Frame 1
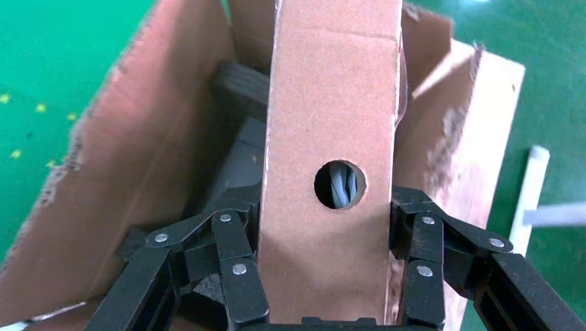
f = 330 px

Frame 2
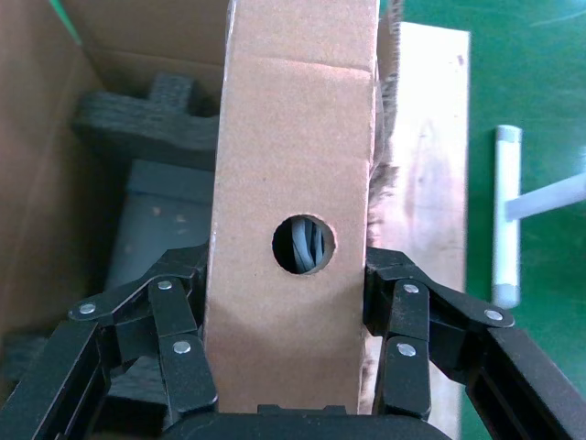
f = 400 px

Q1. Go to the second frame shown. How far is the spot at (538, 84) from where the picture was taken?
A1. About 1.226 meters

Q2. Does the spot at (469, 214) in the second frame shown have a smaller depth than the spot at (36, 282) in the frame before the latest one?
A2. No

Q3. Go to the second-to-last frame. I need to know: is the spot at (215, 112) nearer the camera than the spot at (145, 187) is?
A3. No

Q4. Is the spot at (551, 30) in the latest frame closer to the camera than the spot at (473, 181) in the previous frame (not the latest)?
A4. No

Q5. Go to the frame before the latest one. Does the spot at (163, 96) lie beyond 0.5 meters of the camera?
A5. No

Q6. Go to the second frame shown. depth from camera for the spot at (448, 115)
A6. About 1.166 meters

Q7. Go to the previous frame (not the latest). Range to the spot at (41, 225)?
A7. About 0.279 meters

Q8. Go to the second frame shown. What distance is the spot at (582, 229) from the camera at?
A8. About 1.245 meters

